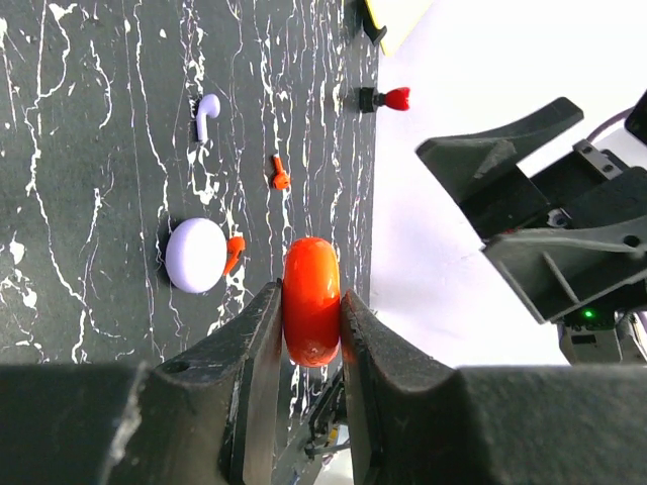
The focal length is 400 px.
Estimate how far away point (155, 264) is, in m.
0.242
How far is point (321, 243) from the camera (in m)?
0.146
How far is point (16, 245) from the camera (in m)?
0.165
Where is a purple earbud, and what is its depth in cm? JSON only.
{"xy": [206, 112], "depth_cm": 26.4}
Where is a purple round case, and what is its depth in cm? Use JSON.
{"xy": [196, 255], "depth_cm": 24.7}
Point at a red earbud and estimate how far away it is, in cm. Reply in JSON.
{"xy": [234, 250], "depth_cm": 30.9}
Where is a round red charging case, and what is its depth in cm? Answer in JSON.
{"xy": [311, 299], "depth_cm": 13.2}
